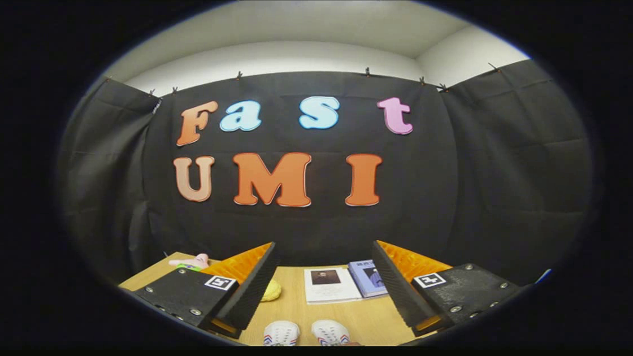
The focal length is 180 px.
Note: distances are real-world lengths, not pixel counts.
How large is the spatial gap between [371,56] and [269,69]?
0.893 metres

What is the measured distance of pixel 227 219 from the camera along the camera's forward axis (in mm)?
662

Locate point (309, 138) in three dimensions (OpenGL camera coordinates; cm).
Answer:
(-2.7, 15.2, -69.1)

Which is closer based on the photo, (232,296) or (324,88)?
(232,296)

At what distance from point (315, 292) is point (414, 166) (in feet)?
2.135

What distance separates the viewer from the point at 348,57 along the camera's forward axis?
1227 millimetres

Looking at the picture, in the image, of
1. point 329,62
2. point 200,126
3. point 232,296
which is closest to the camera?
point 232,296

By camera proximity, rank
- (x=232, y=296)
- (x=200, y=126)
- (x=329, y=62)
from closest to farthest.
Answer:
(x=232, y=296), (x=200, y=126), (x=329, y=62)

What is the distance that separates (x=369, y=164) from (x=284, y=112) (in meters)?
0.407

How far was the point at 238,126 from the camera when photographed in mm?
668

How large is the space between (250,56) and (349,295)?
1.624m

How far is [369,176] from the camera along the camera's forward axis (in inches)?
27.84

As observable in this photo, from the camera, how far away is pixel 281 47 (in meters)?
1.166

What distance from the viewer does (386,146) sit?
713 millimetres

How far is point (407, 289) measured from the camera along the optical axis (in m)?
0.066

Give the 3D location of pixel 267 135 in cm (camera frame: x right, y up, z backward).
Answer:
(-19.3, 16.4, -67.9)

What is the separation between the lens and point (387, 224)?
715 millimetres

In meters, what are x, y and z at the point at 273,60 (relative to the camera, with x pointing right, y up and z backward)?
(-0.353, 0.922, -1.151)

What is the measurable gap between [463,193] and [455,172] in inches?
4.48

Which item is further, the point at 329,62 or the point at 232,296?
the point at 329,62

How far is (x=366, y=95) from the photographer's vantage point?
71.3 centimetres

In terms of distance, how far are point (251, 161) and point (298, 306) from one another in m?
0.540

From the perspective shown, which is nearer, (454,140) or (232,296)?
(232,296)
